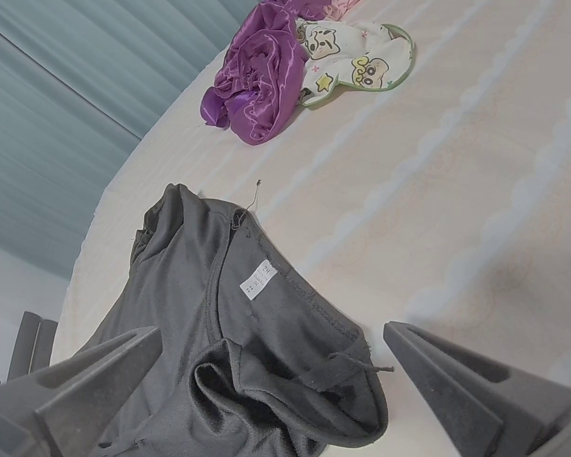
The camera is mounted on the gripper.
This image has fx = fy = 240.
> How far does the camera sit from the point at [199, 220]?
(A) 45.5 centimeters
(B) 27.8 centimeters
(B)
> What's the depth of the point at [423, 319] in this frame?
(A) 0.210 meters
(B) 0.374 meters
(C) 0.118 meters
(C)
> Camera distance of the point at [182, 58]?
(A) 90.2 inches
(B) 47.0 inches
(B)
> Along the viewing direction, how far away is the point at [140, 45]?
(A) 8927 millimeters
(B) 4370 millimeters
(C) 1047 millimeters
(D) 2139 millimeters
(C)
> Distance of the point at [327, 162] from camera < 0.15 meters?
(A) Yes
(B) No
(B)
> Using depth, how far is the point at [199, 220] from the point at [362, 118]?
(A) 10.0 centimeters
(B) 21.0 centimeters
(B)
